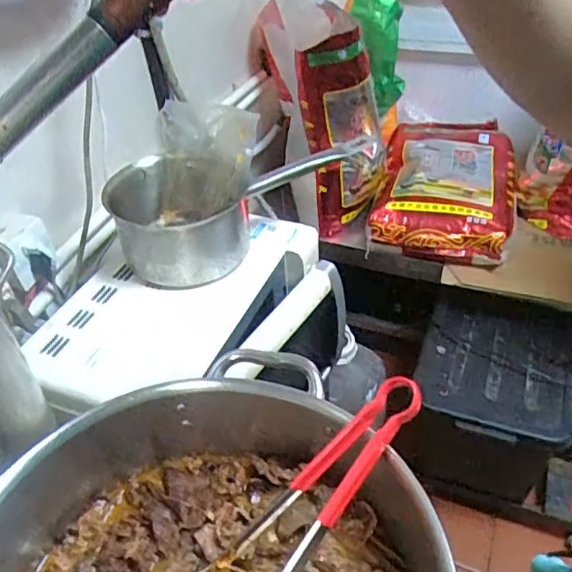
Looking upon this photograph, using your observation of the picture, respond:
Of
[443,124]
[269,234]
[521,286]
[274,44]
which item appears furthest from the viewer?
[443,124]

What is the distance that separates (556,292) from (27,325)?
117.7 centimetres

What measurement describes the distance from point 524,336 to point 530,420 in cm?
31.3

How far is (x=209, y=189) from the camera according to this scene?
3.121 feet

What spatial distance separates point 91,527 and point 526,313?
1.229 meters

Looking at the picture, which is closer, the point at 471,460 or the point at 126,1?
the point at 126,1

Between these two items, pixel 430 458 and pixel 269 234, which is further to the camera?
pixel 430 458

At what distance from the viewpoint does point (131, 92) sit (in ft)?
4.195

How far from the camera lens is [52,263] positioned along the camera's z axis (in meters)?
0.939

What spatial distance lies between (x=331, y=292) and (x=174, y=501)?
0.418 metres

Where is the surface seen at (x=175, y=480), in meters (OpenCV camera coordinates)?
(-0.111, 0.195, 0.578)

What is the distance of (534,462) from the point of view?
5.045 ft

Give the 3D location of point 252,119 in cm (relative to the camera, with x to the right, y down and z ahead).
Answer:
(-4.9, -24.2, 83.6)

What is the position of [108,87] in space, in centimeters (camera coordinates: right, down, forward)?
(-39.2, -43.8, 127.1)

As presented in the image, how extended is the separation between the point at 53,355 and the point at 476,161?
135.9 cm

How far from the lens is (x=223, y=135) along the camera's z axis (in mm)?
895

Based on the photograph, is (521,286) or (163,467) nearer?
(163,467)

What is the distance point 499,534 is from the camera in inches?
57.47

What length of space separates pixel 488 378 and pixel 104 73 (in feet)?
3.619

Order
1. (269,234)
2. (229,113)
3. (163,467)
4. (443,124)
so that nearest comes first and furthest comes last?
(163,467), (229,113), (269,234), (443,124)

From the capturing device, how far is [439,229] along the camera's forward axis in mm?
1480

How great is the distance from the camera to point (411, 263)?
1.563 metres

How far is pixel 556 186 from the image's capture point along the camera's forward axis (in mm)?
1494
